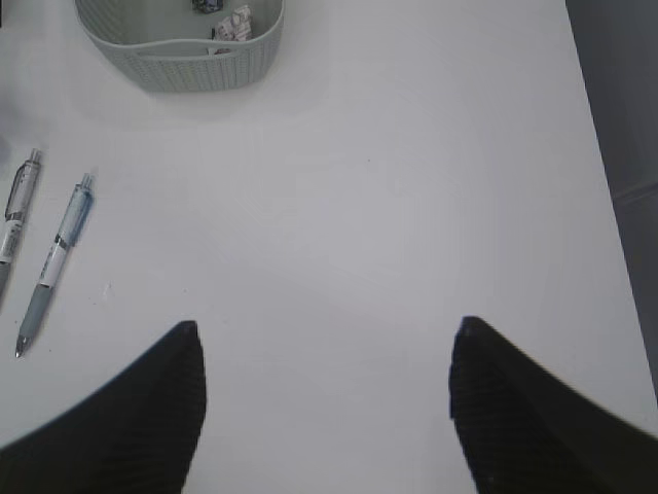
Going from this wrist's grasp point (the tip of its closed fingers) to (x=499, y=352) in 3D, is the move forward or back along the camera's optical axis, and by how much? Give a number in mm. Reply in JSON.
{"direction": "back", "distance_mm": 22}

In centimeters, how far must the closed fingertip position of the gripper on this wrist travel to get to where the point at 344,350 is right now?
30.7

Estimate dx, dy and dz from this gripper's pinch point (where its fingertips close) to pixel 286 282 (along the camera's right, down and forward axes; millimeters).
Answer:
(-37, 21, 304)

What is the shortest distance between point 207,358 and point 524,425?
0.356m

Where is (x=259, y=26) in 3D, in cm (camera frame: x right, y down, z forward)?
(-6.7, -18.6, 46.9)

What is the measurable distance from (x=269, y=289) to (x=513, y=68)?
1.038ft

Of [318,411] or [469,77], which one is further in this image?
[469,77]

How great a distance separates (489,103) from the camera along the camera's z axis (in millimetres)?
483

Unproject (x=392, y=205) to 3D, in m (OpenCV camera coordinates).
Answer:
(0.054, -0.020, 0.451)

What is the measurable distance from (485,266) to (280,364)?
19.8 cm

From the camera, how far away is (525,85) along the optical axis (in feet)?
1.612

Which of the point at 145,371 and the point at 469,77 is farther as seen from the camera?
the point at 469,77

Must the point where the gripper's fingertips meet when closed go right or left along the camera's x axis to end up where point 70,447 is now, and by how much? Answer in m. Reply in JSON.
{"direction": "left", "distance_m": 0.035}

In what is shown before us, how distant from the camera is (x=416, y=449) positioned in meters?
0.408

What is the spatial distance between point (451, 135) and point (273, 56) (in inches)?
6.96

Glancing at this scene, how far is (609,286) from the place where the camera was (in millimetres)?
456

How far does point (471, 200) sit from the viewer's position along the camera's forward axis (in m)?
0.460

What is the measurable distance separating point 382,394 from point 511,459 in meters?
0.340

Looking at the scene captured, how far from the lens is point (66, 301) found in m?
0.403

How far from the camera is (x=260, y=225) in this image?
1.421 feet

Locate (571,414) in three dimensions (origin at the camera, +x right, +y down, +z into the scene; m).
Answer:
(0.037, 0.029, 0.078)

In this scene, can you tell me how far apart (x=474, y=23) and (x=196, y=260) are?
35.0 cm

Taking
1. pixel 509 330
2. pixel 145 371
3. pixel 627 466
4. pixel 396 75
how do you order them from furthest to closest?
pixel 396 75 > pixel 509 330 > pixel 145 371 > pixel 627 466

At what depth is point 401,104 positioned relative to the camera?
473 mm

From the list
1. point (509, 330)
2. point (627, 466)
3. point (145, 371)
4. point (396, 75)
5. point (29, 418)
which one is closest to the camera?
point (627, 466)

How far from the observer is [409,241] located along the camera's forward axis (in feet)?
1.460

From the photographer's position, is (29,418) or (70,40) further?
(70,40)
